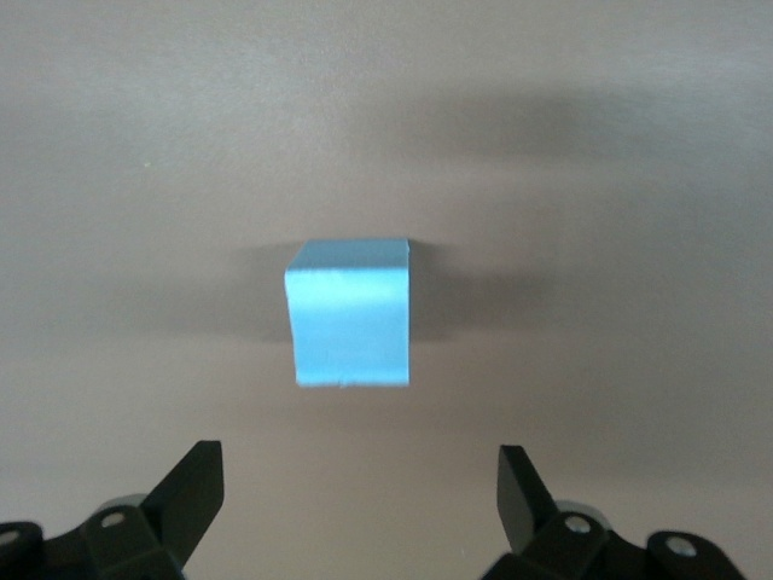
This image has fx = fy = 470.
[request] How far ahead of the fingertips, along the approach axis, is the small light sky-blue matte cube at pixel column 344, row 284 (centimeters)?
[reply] About 6.2 cm.
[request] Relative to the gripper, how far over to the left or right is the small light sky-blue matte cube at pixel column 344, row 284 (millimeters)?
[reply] Roughly 11 mm to the left.
